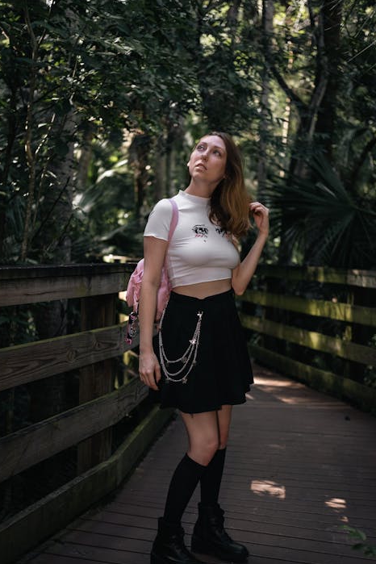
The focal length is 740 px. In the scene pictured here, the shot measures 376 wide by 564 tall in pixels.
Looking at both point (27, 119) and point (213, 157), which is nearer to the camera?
point (213, 157)

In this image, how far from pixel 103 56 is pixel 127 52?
58 cm

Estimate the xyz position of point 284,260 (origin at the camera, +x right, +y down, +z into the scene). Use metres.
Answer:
(1.29, -0.29, 9.87)

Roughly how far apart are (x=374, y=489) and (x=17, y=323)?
2507 mm

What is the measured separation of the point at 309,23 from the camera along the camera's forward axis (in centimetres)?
1110

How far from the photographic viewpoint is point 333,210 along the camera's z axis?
7591mm

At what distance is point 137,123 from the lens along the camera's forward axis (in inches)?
242

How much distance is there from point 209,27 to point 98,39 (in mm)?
3353

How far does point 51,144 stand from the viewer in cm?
513

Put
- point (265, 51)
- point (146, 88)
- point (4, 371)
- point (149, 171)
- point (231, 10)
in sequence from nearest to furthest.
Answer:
point (4, 371) → point (146, 88) → point (265, 51) → point (231, 10) → point (149, 171)

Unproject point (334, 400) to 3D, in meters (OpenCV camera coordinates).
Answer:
(1.42, 1.15, 7.13)

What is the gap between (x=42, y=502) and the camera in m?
3.18

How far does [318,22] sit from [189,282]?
24.8 feet

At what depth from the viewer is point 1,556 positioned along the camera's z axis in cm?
282

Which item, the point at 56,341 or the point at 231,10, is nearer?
the point at 56,341

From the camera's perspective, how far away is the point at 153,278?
116 inches

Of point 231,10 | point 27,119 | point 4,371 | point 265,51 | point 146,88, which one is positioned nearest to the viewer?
point 4,371

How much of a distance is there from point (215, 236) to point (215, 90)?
4581 millimetres

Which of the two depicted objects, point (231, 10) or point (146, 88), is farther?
point (231, 10)

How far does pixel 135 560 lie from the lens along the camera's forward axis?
311 cm

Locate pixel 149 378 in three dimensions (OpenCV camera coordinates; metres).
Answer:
(-0.15, 0.39, 2.95)

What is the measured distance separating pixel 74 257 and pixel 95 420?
4048mm

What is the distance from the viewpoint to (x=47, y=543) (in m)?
3.20
